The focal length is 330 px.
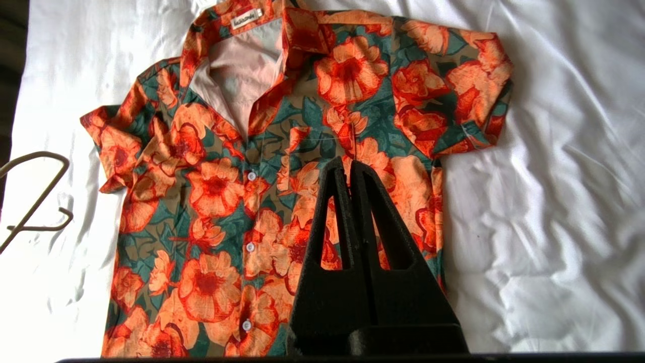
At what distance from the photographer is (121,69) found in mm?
609

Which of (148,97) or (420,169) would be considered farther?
(148,97)

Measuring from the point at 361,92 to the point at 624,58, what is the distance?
0.298 meters

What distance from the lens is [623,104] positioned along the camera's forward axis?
35.5 cm

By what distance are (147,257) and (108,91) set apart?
33.0 centimetres

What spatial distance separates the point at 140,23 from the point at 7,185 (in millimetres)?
409

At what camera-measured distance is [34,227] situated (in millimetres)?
590

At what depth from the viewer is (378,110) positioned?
43.3 cm

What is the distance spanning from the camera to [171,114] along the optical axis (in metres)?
0.556

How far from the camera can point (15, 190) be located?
618 mm

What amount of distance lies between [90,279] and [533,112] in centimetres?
70.6

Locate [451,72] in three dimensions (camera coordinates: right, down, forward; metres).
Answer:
(0.162, -0.136, 0.414)

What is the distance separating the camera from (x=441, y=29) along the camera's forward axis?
16.52 inches

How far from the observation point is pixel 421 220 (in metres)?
0.396

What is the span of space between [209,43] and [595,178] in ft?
1.837

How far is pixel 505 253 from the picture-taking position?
1.200ft

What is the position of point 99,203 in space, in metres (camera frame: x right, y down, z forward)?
(-0.401, 0.045, 0.570)

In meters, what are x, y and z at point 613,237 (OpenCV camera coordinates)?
(0.300, 0.061, 0.333)

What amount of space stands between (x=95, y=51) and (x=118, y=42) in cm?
5.7

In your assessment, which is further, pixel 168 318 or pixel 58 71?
pixel 58 71

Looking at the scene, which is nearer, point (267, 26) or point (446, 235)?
point (446, 235)
